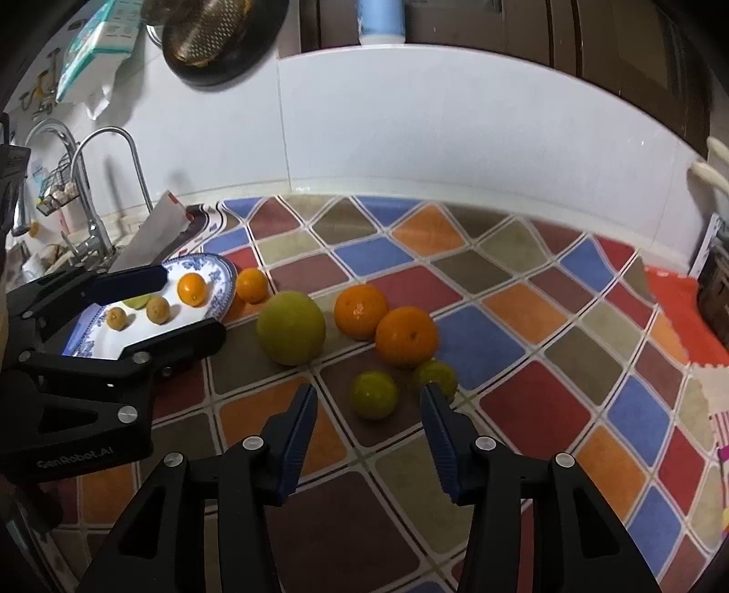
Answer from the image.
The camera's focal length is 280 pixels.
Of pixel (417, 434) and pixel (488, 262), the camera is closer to pixel (417, 434).
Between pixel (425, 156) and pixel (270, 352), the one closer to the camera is pixel (270, 352).
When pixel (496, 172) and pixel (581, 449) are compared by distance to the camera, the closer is pixel (581, 449).
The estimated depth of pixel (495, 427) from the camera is 0.155 m.
